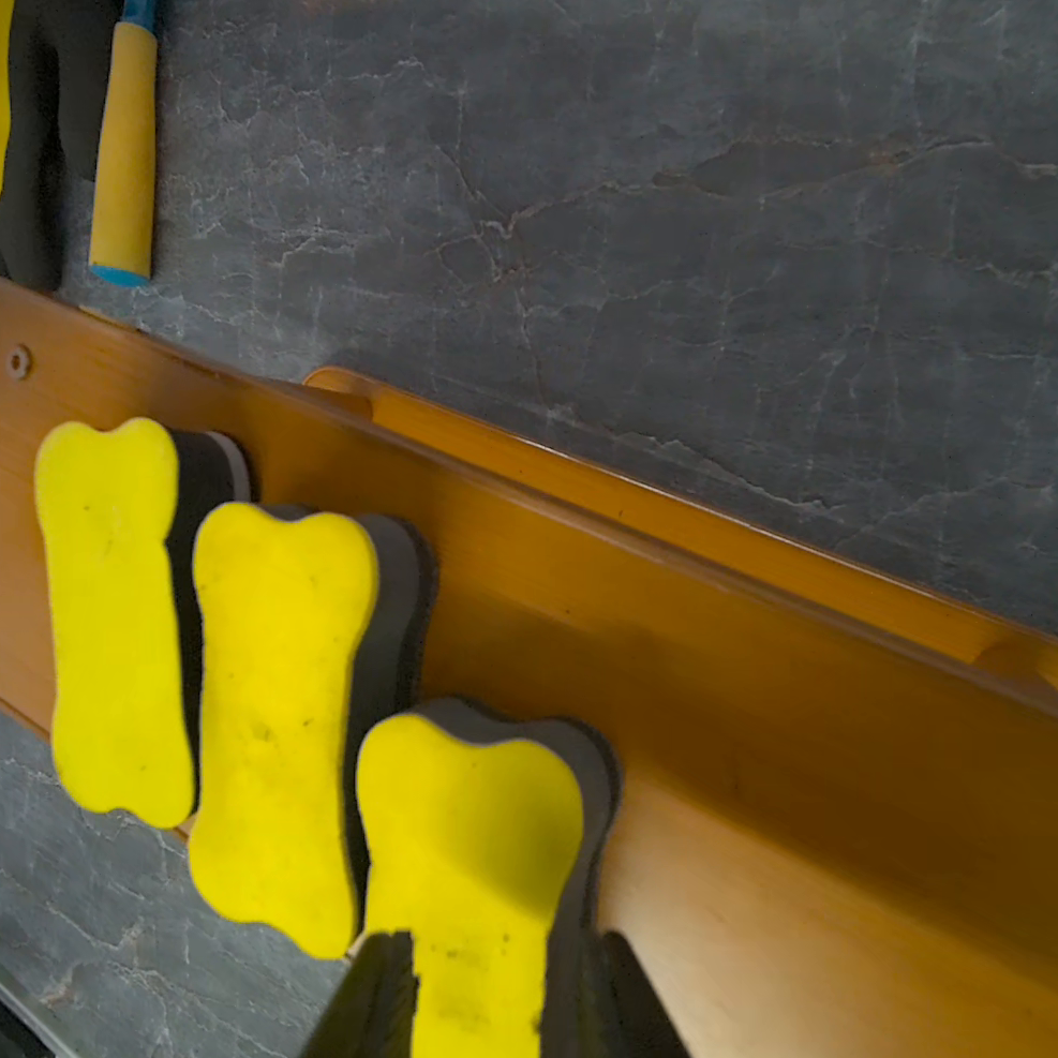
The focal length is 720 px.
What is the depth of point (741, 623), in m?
0.11
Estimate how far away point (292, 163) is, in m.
0.31
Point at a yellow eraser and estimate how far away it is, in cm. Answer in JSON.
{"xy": [306, 584], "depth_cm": 11.8}
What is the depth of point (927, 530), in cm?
22.4
